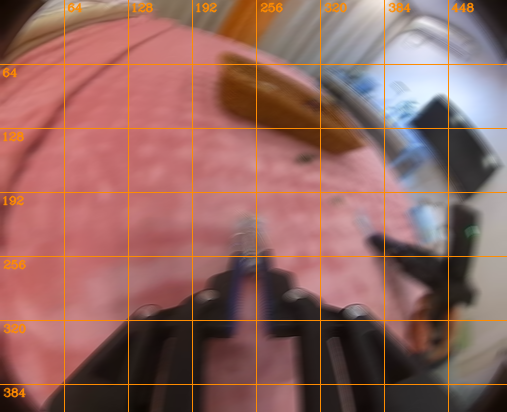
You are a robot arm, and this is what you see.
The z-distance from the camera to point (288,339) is 106 millimeters.
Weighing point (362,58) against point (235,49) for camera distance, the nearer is point (235,49).
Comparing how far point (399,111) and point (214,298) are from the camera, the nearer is point (214,298).
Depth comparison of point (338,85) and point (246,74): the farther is point (338,85).
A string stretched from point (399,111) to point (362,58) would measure 906 millimeters.
